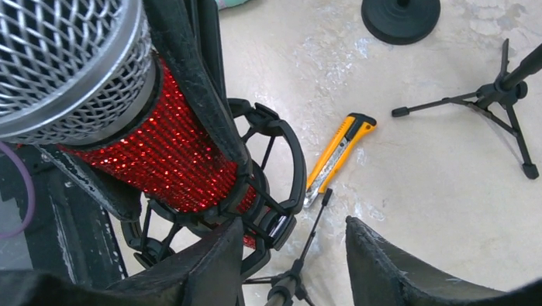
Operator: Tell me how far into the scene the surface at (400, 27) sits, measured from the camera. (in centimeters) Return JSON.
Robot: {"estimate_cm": 45.6}
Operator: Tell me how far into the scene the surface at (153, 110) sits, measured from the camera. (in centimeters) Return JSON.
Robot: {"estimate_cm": 9.6}
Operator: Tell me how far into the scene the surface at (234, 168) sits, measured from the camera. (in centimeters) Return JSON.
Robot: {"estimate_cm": 14.7}
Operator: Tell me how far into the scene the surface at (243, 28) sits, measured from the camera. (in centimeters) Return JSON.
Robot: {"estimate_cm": 50.9}
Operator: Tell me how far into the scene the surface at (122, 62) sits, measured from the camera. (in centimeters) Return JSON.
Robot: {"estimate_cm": 7.4}
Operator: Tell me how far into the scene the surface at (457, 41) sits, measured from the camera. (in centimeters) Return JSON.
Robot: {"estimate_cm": 45.5}
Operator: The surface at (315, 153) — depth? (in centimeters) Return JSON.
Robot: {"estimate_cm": 44.9}
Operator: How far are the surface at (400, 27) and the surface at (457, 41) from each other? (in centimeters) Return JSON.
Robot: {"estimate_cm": 8.4}
